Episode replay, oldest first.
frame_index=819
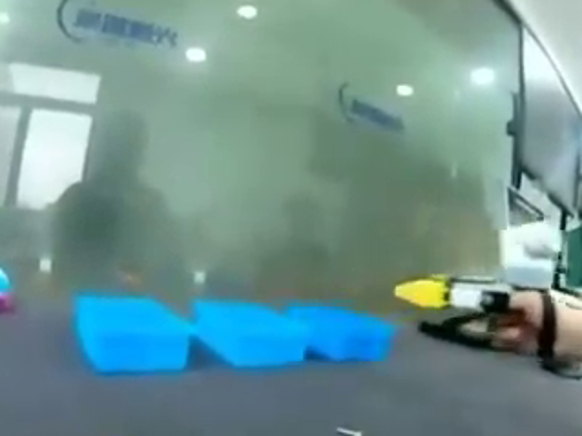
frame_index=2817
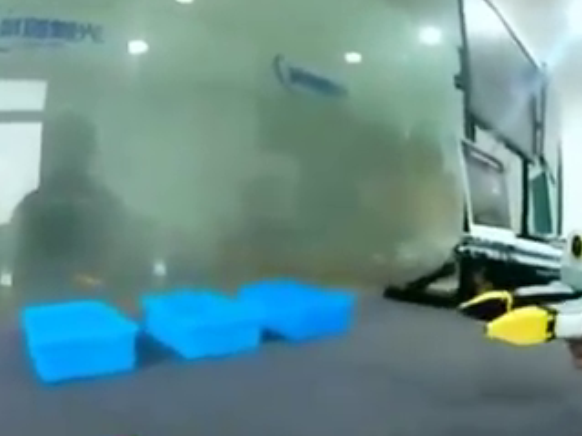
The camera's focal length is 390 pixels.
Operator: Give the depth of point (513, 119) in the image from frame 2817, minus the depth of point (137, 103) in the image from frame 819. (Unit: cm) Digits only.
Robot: 26.2
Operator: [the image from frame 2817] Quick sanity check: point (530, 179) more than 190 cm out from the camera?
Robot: no
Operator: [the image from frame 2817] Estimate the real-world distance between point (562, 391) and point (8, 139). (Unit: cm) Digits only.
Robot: 91.2
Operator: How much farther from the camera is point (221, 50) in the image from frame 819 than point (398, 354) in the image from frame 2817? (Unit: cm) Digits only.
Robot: 23.6
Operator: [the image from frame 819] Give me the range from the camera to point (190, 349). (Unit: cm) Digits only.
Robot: 48.5
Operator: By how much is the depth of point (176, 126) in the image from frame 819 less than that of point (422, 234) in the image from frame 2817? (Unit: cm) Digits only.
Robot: 48.9
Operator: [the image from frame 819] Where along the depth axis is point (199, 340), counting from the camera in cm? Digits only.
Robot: 52.3
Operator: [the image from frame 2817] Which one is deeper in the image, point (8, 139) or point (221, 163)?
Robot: point (221, 163)
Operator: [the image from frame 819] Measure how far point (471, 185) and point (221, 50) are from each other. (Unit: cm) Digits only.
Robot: 90.8
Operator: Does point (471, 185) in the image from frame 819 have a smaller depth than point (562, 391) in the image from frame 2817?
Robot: no
